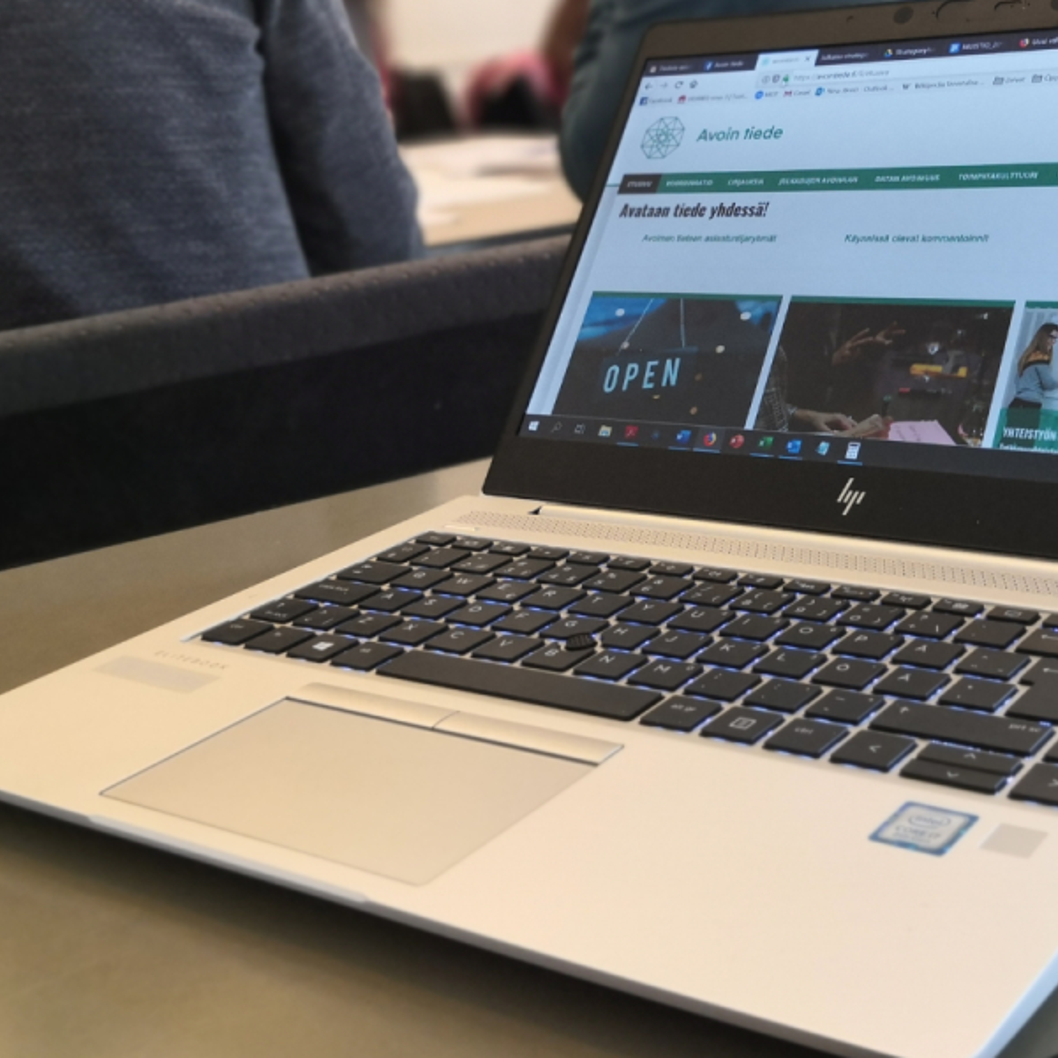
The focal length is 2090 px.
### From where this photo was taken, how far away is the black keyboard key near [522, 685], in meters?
approx. 0.582 meters

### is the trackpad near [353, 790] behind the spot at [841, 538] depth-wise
no

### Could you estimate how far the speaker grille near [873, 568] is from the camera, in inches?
approx. 25.3 inches

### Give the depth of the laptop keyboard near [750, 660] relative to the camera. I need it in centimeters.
approx. 58.0 centimeters

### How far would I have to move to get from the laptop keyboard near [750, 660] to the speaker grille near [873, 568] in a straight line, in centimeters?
approx. 7.7 centimeters

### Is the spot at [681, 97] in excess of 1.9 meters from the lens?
no

